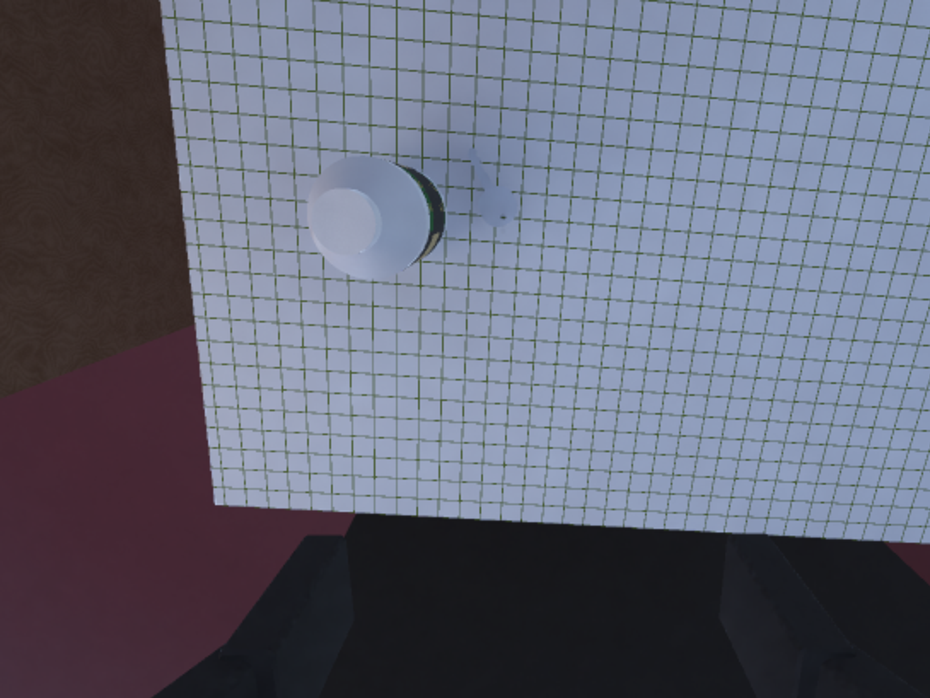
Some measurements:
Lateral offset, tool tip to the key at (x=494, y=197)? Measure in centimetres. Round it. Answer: Best guess: 3 centimetres to the left.
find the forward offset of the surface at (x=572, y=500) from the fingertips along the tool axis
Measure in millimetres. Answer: Roughly 355 millimetres.
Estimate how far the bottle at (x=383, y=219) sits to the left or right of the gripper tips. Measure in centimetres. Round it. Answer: For the bottle at (x=383, y=219): 8 centimetres to the left.
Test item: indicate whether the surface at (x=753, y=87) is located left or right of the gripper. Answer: The surface at (x=753, y=87)? right.
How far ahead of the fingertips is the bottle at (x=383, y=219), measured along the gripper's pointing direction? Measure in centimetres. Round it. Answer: The bottle at (x=383, y=219): 21 centimetres.
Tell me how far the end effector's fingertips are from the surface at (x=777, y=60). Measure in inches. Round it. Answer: Close to 16 inches.
